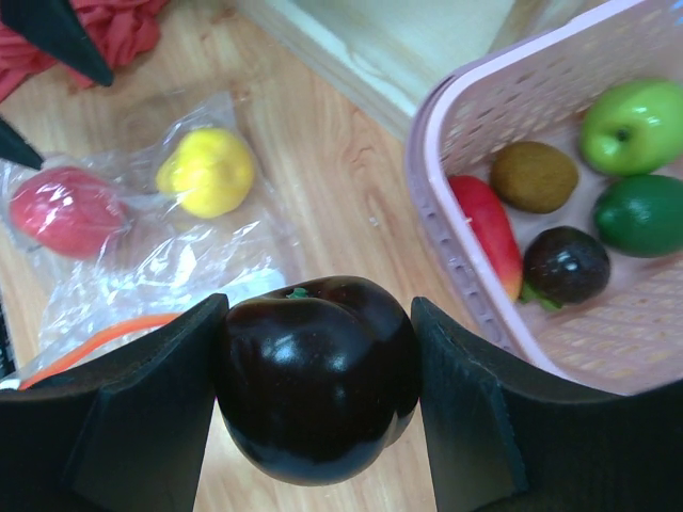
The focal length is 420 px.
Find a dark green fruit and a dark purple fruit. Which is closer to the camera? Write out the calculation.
Dark green fruit: pixel (640, 213), depth ≈ 31.9 cm
Dark purple fruit: pixel (317, 376), depth ≈ 10.5 cm
Comparison: 10.5 < 31.9
Closer to the camera: dark purple fruit
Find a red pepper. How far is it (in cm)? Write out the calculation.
Pixel: (489, 229)
Edges: (464, 175), (521, 280)
Span in pixels = √((521 - 464)² + (280 - 175)²) = 119 px
Real span ≈ 9.8 cm
Distance = focal length × real span / span in pixels = 420 × 9.8 / 119 = 34.6 cm
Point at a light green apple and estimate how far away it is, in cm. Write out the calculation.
Pixel: (630, 126)
Edges: (631, 82), (631, 175)
Span in pixels = 175 - 82 = 93 px
Real span ≈ 7.4 cm
Distance = focal length × real span / span in pixels = 420 × 7.4 / 93 = 33.4 cm
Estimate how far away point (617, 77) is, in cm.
32.9
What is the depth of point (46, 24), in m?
0.282
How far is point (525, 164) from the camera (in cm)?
34.1
